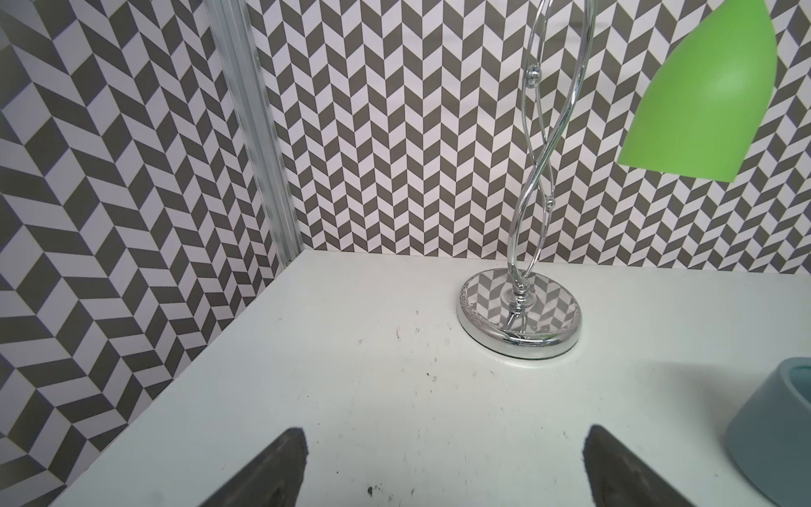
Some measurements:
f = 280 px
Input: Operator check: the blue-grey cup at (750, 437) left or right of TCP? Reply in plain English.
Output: Right!
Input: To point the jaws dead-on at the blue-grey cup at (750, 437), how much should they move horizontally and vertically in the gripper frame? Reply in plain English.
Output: The gripper should go 0.230 m right and 0.102 m down.
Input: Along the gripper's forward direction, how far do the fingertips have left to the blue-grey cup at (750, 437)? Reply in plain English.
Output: That'd be 0.069 m.
